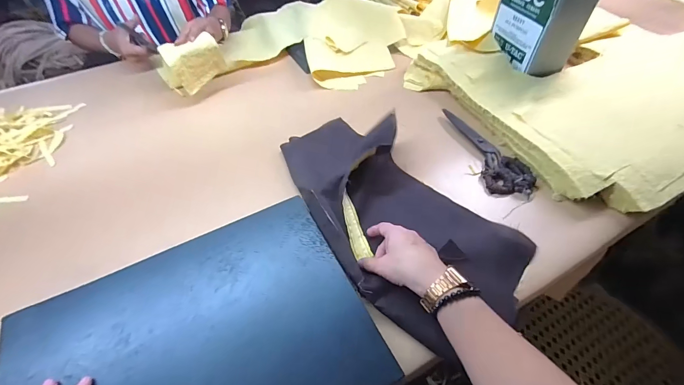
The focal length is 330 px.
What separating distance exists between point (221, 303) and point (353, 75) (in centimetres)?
56.9

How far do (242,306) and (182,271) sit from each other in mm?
99

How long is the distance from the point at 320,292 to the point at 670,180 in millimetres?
571

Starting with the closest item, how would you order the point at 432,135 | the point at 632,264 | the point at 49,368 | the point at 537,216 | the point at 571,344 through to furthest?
the point at 49,368 → the point at 537,216 → the point at 432,135 → the point at 571,344 → the point at 632,264

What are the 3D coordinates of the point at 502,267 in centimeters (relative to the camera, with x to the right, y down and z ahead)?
(23.2, 10.9, 47.2)

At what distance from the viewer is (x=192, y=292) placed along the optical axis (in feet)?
1.386

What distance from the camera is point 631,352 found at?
75.0 cm

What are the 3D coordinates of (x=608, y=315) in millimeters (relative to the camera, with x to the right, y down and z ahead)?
(645, 299, 787)

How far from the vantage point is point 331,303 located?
1.373ft

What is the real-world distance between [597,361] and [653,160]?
496mm

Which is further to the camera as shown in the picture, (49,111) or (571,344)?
(571,344)

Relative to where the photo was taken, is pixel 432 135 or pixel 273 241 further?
pixel 432 135

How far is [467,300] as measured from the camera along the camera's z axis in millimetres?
349

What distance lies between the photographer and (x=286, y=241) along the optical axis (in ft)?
1.572

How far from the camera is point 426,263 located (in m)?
0.392

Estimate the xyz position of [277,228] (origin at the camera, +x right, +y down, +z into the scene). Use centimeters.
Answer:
(-9.8, 5.5, 49.8)

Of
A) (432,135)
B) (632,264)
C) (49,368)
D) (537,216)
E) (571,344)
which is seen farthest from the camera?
(632,264)

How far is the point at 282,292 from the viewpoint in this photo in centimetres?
42.9

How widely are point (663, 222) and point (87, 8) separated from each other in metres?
1.847

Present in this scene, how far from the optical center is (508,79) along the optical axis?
2.207 feet

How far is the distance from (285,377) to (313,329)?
61 millimetres

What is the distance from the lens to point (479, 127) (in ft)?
2.176

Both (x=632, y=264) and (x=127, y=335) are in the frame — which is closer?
(x=127, y=335)
